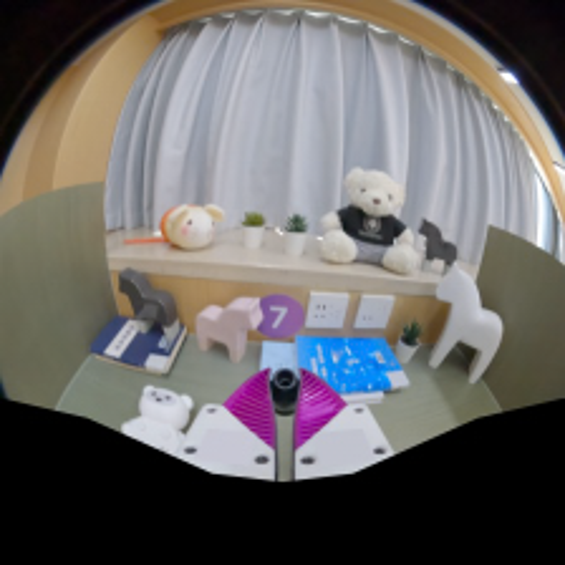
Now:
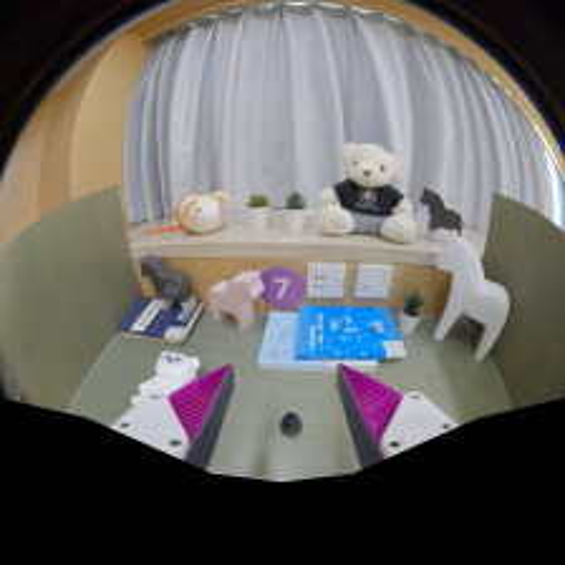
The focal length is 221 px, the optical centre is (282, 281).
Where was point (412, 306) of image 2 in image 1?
[411, 336]
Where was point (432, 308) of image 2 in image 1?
[426, 337]
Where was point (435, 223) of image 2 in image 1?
[430, 253]
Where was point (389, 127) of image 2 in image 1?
[389, 154]
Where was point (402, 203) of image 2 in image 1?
[404, 233]
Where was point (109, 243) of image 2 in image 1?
[86, 249]
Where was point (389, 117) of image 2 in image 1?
[390, 144]
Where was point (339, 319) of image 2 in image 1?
[339, 350]
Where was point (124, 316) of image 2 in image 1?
[97, 336]
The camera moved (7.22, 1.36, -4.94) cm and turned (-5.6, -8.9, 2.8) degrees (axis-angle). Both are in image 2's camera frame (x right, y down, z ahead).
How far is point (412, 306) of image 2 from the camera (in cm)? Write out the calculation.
Same point in image 1: (411, 336)
Lens distortion: too large to triangulate
Depth ≈ 46.4 cm
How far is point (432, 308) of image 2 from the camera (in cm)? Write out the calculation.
Same point in image 1: (426, 337)
Lens distortion: too large to triangulate
Depth ≈ 51.7 cm
